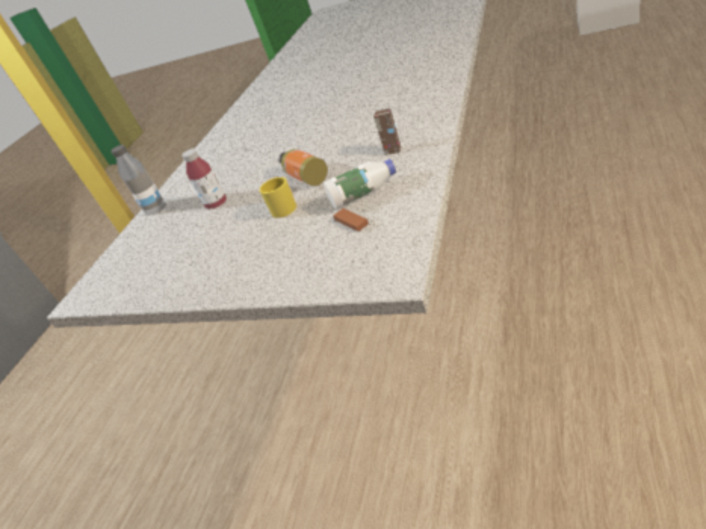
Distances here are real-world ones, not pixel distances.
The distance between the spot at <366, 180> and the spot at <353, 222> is 10 cm.
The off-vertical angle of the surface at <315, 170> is 1°.
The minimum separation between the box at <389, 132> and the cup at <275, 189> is 21 cm.
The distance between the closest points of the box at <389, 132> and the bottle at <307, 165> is 12 cm.
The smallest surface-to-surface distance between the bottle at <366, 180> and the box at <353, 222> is 1 cm.
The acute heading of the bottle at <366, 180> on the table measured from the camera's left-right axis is 21°.
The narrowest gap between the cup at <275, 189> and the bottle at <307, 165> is 4 cm.
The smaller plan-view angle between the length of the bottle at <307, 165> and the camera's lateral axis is 53°.
